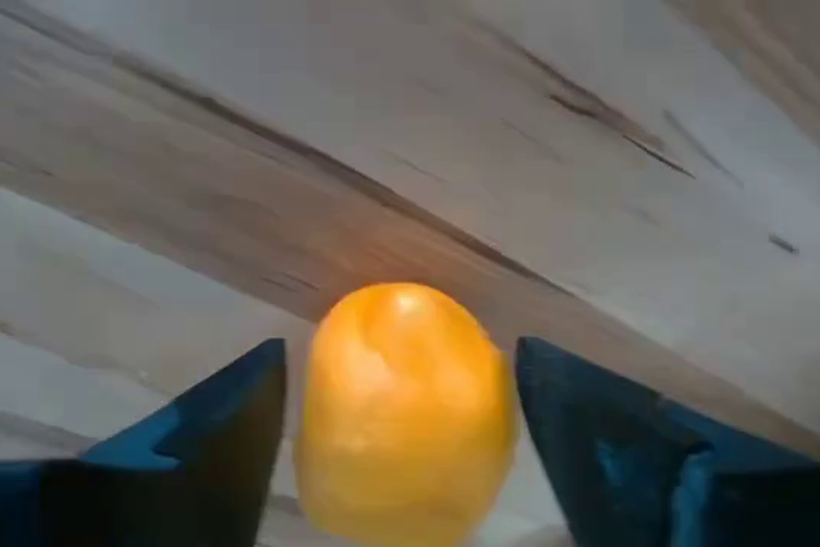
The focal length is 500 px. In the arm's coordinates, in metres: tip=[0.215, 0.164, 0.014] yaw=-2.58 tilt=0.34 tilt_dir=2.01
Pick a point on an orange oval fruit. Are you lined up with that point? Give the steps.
Orange oval fruit: at (400, 403)
Going straight down, the gripper lands at: (412, 359)
Offset right in the picture ≈ -0.002 m
Offset up in the picture ≈ 0.004 m
Picture right, in the arm's axes = (cos(yaw), sin(yaw)) = (cos(-2.58), sin(-2.58)) = (-0.846, -0.533)
Picture up, in the arm's axes = (-sin(yaw), cos(yaw)) = (0.533, -0.846)
Move = offset right × picture right + offset up × picture up = -0.002 × (-0.846, -0.533) + 0.004 × (0.533, -0.846) = (0.004, -0.002) m
New position = tip + move = (0.215, 0.164) + (0.004, -0.002) = (0.219, 0.162) m
Length of the move = √(0.004² + (-0.002)²) = 0.004 m
Lined up (within 0.02 m)? 0.004 < 0.02, so yes
